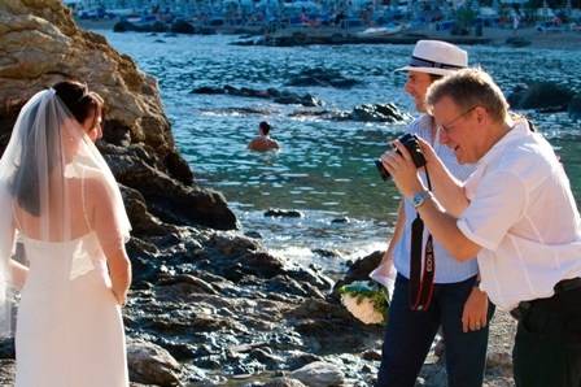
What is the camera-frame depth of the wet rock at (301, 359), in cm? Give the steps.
Edges: (288, 368), (319, 356)
Actual span parallel to the image plane ≈ 24.7 cm
Span in the image = √((319 - 288)² + (368 - 356)²) = 33 px
Focal length ≈ 1220 px
Depth = focal length · actual span / span in the image = 1220 · 24.7 / 33 = 913.2 cm
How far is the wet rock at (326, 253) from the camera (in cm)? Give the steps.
Edges: (311, 250), (340, 256)
Actual span parallel to the image plane ≈ 36.2 cm
Span in the image = √((340 - 311)² + (256 - 250)²) = 30 px
Depth = focal length · actual span / span in the image = 1220 · 36.2 / 30 = 1472.1 cm
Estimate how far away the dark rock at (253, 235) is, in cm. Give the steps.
Edges: (244, 233), (262, 236)
Actual span parallel to the image plane ≈ 23.6 cm
Span in the image = √((262 - 244)² + (236 - 233)²) = 18 px
Depth = focal length · actual span / span in the image = 1220 · 23.6 / 18 = 1599.6 cm
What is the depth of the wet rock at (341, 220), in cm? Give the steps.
Edges: (331, 220), (350, 220)
Actual span parallel to the image plane ≈ 28.1 cm
Span in the image = 350 - 331 = 19 px
Depth = focal length · actual span / span in the image = 1220 · 28.1 / 19 = 1804.3 cm
